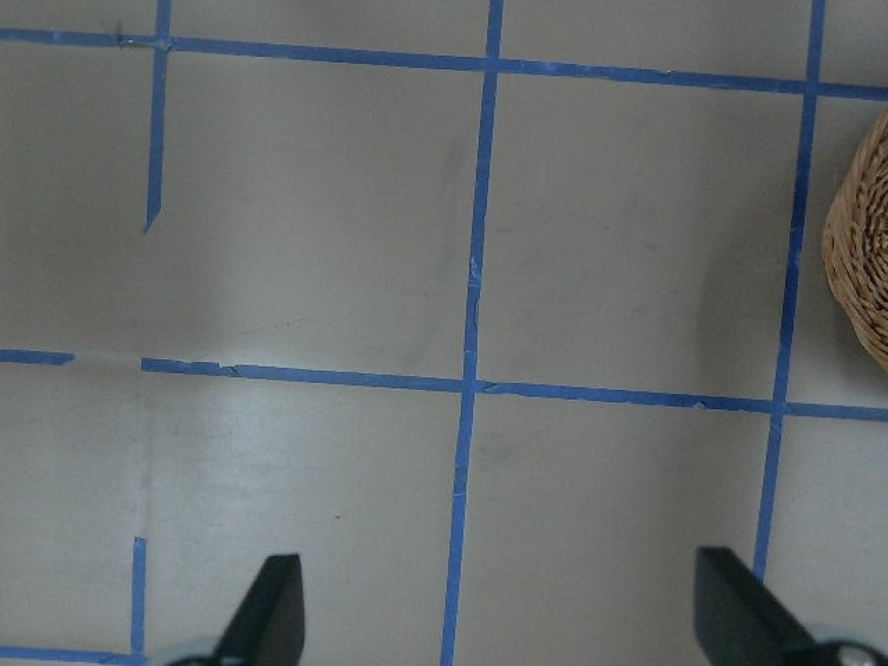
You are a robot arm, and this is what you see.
Q: Estimate how far from the lens the basket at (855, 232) is.
Options: 408 mm | 575 mm
A: 408 mm
Q: The basket, left or right of the fingertips, and how much?
Options: 246 mm left | 246 mm right
A: 246 mm right
